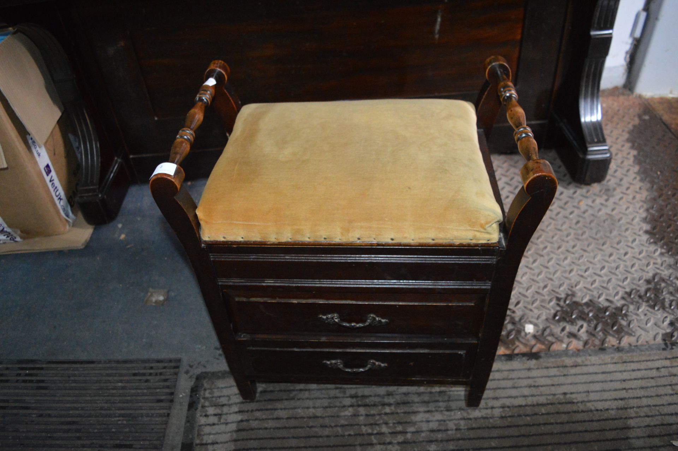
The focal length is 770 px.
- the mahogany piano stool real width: 57.5 cm.
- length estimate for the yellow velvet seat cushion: 44.0 cm.
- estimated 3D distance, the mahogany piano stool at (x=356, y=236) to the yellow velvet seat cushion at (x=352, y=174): 11.5 cm.
